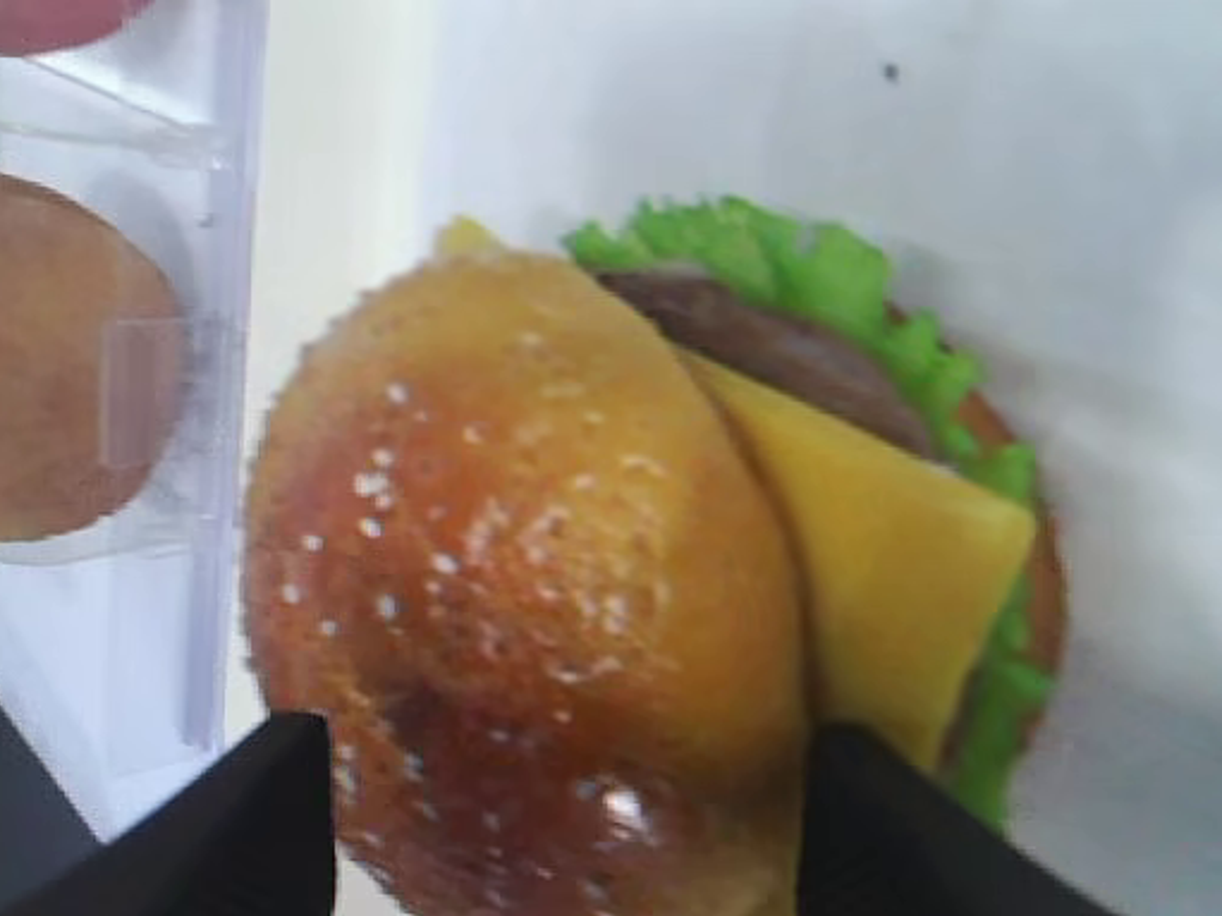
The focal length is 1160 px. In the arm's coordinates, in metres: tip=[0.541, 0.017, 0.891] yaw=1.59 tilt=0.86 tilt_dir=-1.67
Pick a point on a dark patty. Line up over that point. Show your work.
Dark patty: at (756, 347)
Where the gripper would land: (578, 778)
Gap right in the picture ≈ -0.004 m
Gap up in the picture ≈ 0.043 m
Picture right, in the arm's axes = (cos(yaw), sin(yaw)) = (cos(1.59), sin(1.59)) = (-0.019, 1.000)
Picture up, in the arm's axes = (-sin(yaw), cos(yaw)) = (-1.000, -0.019)
Move = gap right × picture right + gap up × picture up = -0.004 × (-0.019, 1.000) + 0.043 × (-1.000, -0.019) = (-0.043, -0.005) m
Target = tip + move = (0.541, 0.017) + (-0.043, -0.005) = (0.498, 0.012) m
Distance to move = √((-0.043)² + (-0.005)²) = 0.043 m
Lined up before the move (within 0.02 m)? 0.043 ≥ 0.02, so no
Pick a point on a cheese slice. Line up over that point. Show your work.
Cheese slice: at (864, 560)
Where the gripper would land: (578, 778)
Gap right in the picture ≈ 0.016 m
Gap up in the picture ≈ 0.024 m
Picture right, in the arm's axes = (cos(yaw), sin(yaw)) = (cos(1.59), sin(1.59)) = (-0.019, 1.000)
Picture up, in the arm's axes = (-sin(yaw), cos(yaw)) = (-1.000, -0.019)
Move = gap right × picture right + gap up × picture up = 0.016 × (-0.019, 1.000) + 0.024 × (-1.000, -0.019) = (-0.024, 0.016) m
Target = tip + move = (0.541, 0.017) + (-0.024, 0.016) = (0.517, 0.033) m
Distance to move = √((-0.024)² + 0.016²) = 0.029 m
Lined up before the move (within 0.02 m)? 0.029 ≥ 0.02, so no
